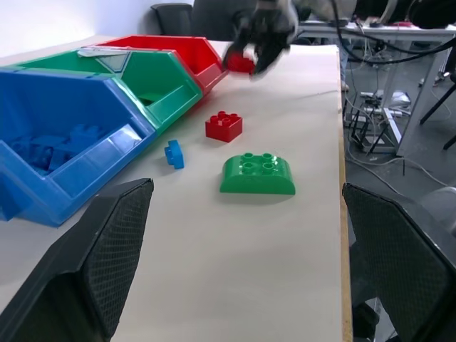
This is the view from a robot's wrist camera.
**Question:** Can u tell how long the green block at (249, 174) is
(Unit: cm) Reply in plain English.
**Answer:** I'd put the green block at (249, 174) at 6 cm.

